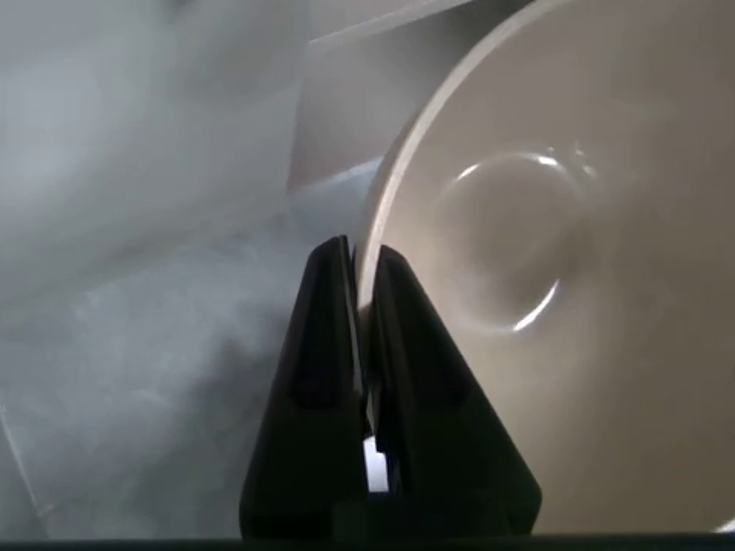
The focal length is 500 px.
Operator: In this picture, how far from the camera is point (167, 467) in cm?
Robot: 64.1 centimeters
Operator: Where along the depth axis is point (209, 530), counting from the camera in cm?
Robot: 65.8 centimeters
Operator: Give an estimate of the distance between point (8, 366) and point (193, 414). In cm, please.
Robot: 24.4 centimeters
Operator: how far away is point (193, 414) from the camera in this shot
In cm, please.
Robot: 64.9 centimeters
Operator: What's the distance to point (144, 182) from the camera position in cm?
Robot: 34.4 centimeters
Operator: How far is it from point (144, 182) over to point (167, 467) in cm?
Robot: 45.2 centimeters
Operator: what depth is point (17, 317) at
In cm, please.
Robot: 55.3 centimeters
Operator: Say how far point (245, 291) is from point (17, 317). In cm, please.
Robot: 27.6 centimeters
